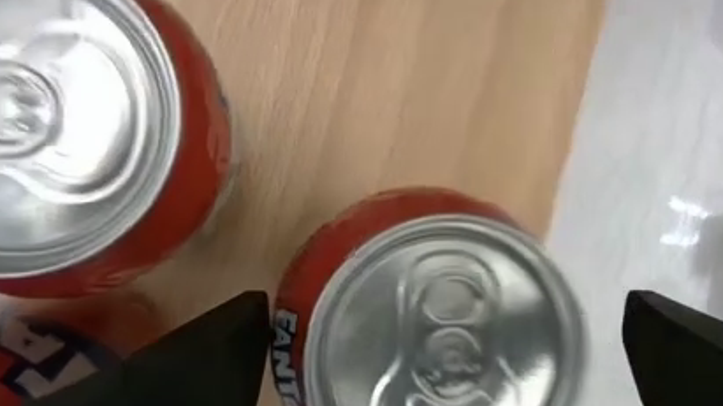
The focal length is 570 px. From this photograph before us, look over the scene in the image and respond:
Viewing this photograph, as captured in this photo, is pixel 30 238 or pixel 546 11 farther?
pixel 546 11

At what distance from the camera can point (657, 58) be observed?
40.9cm

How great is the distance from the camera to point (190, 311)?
0.216 metres

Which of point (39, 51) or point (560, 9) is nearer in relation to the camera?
point (39, 51)

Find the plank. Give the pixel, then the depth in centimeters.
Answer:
(401, 87), 22.7 centimeters

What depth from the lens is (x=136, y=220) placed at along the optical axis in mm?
94

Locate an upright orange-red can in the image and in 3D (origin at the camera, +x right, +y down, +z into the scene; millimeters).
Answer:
(435, 340), at (14, 26, 105)

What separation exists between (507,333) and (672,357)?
3.0 centimetres

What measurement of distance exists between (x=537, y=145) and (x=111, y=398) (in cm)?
20.4

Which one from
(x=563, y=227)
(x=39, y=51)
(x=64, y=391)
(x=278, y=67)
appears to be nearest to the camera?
(x=64, y=391)

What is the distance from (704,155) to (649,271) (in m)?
0.098

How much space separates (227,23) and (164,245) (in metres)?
0.135

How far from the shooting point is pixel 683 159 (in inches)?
16.22

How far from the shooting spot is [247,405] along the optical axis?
9.6 centimetres

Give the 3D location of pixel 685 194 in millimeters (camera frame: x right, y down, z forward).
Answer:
(241, -7, 412)

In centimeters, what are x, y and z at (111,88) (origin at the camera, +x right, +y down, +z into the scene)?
(-4.0, -1.8, 9.3)

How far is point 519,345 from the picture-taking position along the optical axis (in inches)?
4.24

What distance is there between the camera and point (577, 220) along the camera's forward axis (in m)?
0.399

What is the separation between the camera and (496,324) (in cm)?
10.7
